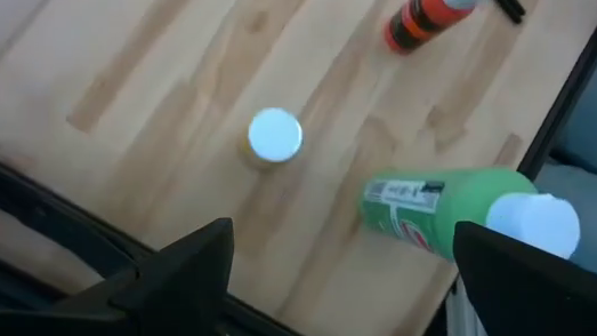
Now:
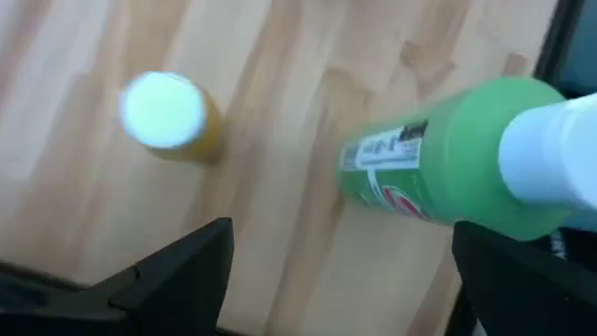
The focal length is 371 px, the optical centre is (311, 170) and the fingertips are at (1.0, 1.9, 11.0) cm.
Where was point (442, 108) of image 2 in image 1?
[455, 176]
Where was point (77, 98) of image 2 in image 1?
[175, 98]
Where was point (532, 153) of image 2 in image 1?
[506, 221]
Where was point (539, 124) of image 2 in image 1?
[513, 204]
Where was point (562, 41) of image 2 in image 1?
[552, 132]
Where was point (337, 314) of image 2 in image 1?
[337, 311]
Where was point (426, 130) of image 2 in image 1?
[443, 190]
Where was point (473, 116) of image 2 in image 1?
[475, 189]
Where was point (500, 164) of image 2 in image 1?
[487, 223]
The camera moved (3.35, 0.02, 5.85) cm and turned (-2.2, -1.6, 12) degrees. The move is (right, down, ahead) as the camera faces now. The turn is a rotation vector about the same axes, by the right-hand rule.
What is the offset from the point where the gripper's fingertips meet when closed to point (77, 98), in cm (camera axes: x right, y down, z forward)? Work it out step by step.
Same point in image 1: (175, 98)
Lens distortion: small
With the camera's turn undone = (175, 98) rotated by (2.2, 1.6, -12) degrees = (172, 113)
Shift in x = 172 − 77 = 95 px
Pixels from centre = 172 − 311 = -139 px
Depth = (focal length × move right − pixels from centre × move ahead) / shift = (371 × 3.35 − (-139) × 5.85) / 95 = (1242.85 − (-813.15)) / 95 = 2056 / 95 = 21.6 cm
Right of the camera ≈ -13.8 cm
Down from the camera ≈ -4.2 cm
From the fingertips = (right, down, depth) − fingertips = (-13.8, -4.2, 21.6) − (1.0, 1.9, 11.0) = (-14.8, -6.1, 10.6) cm
Between the fingers? no
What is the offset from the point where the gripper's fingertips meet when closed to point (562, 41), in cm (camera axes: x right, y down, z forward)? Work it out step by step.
Same point in image 1: (552, 132)
Lens distortion: small
With the camera's turn undone = (552, 132) rotated by (2.2, 1.6, -12) degrees = (554, 65)
Shift in y = 65 − 41 = 24 px
Pixels from centre = 65 − 170 = -105 px
Depth = (focal length × move down − pixels from centre × move ahead) / shift = (371 × 0.02 − (-105) × 5.85) / 24 = (7.42 − (-614.25)) / 24 = 621.67 / 24 = 25.9 cm
Right of the camera ≈ 17.7 cm
Down from the camera ≈ -9.1 cm
From the fingertips = (right, down, depth) − fingertips = (17.7, -9.1, 25.9) − (1.0, 1.9, 11.0) = (16.7, -11.0, 14.9) cm
Between the fingers? no
